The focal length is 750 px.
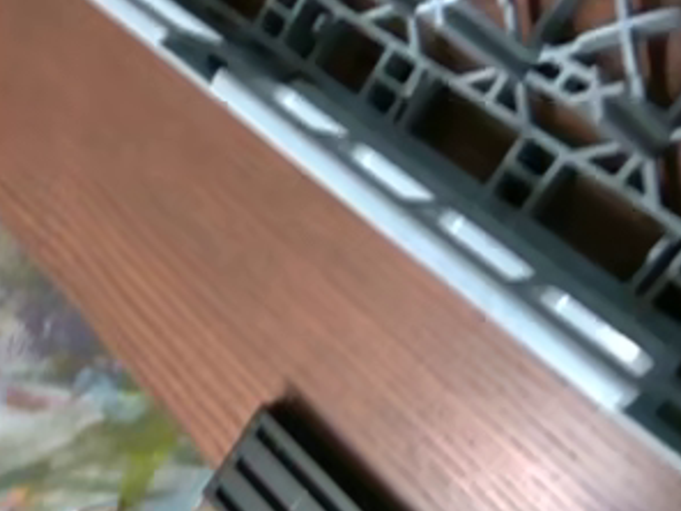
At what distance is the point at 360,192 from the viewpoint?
22.4 cm

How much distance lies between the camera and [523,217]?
283mm

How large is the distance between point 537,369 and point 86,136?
0.938ft

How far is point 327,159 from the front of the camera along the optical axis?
230mm

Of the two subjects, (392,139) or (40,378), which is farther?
(40,378)

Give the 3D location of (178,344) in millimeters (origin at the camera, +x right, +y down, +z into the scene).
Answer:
(-87, 47, 390)

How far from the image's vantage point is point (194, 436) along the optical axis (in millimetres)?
382

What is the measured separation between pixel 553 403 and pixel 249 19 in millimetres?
218

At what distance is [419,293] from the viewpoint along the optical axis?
0.325 metres

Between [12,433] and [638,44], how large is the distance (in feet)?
2.653

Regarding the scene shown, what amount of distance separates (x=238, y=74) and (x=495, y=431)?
0.171 m

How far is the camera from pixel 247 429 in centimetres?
34.5

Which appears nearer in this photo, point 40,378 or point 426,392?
point 426,392

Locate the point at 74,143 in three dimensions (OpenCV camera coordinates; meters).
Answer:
(-0.160, -0.067, 0.437)

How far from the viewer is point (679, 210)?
0.881 ft

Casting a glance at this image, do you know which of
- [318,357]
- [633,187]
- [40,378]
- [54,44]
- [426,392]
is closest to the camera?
[633,187]

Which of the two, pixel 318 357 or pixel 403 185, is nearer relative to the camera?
pixel 403 185

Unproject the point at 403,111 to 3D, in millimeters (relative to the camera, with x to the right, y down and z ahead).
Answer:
(24, -58, 313)

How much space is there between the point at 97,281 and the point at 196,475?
985 mm

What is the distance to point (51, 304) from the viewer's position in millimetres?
758

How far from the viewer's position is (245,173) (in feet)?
1.227

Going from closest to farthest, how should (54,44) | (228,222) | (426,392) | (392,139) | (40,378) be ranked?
1. (392,139)
2. (426,392)
3. (228,222)
4. (54,44)
5. (40,378)

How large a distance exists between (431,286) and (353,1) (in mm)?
126
